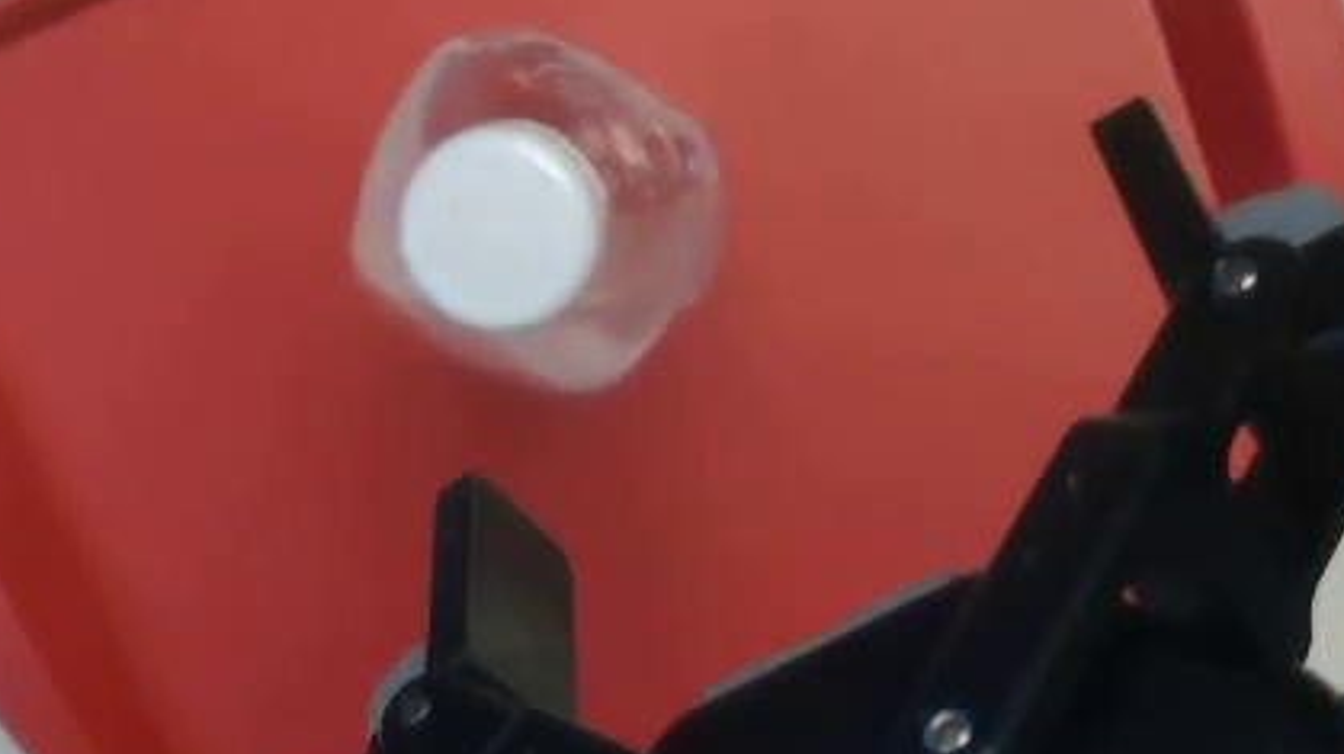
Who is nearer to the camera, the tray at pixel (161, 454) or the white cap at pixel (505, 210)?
That would be the white cap.
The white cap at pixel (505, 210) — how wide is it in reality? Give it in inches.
1.3 inches, roughly.
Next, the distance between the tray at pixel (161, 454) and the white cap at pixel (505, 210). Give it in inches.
Looks like 10.5 inches.
